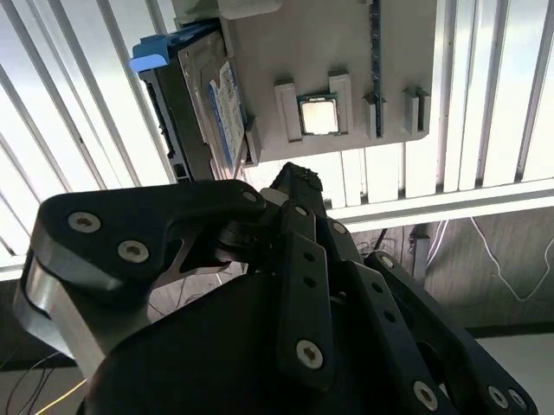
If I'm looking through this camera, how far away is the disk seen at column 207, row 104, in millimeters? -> ~190 mm
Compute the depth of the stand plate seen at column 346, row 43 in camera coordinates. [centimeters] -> ~28.4 cm
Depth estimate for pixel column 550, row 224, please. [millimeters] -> ~1391 mm
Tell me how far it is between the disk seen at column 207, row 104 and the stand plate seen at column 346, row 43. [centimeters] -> ~15.7 cm
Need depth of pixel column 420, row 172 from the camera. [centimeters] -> ~35.7 cm
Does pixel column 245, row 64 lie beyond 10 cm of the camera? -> yes
